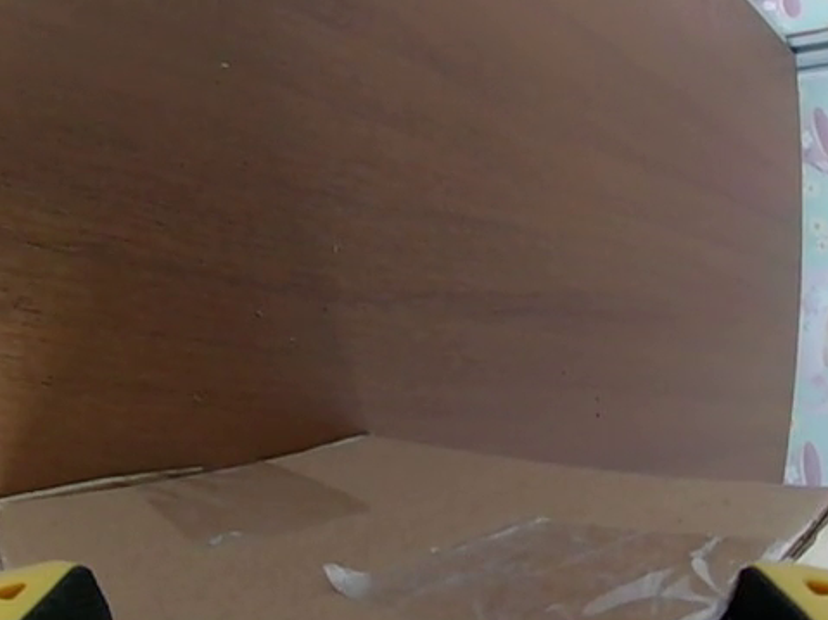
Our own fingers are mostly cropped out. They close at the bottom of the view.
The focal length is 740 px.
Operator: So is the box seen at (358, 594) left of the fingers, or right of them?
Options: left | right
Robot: left
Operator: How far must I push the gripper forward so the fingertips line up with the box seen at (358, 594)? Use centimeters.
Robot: 1.4 centimeters.
